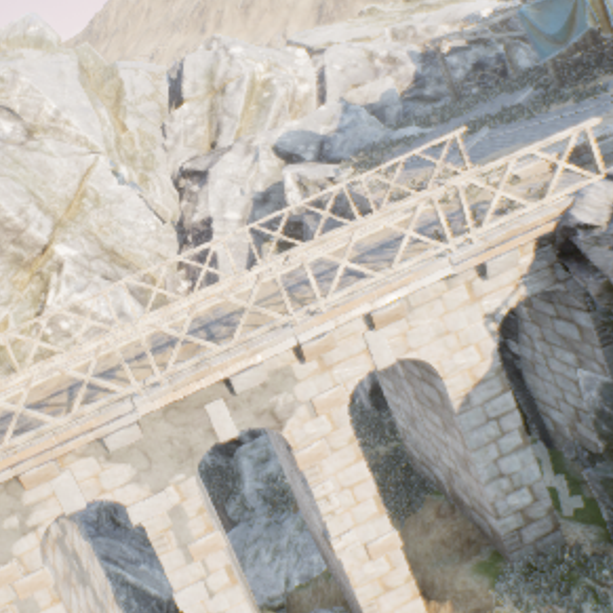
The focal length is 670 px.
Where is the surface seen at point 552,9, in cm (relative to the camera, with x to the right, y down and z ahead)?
(740, -940, 2232)

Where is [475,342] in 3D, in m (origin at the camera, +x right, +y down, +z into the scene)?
(2.86, 0.55, 13.34)

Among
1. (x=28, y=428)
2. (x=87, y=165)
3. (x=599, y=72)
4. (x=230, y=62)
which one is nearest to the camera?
(x=28, y=428)

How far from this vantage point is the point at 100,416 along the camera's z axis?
36.5ft

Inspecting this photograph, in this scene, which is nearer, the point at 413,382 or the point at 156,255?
the point at 413,382

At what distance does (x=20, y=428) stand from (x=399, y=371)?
8.05m

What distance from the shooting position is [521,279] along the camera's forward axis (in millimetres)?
13365

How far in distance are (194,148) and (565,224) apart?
21.6 meters

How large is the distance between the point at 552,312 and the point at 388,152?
40.8 feet

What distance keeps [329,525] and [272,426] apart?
2.22 metres

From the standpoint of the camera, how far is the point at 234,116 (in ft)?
101

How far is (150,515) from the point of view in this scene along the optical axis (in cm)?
1203

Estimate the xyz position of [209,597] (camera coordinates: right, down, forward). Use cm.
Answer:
(-190, 522, 1278)

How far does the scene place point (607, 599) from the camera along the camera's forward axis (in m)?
13.7

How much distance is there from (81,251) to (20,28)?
14.5 meters

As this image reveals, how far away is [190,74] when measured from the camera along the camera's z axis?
32.9 meters

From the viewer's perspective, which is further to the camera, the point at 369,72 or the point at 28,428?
the point at 369,72

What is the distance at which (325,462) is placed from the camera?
12.9 meters

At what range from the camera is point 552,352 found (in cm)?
1583

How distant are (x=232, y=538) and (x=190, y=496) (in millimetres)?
8960

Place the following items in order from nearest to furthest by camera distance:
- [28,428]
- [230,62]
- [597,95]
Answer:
[28,428] < [597,95] < [230,62]

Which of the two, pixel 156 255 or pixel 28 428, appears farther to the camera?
pixel 156 255

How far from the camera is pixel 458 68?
32925 mm
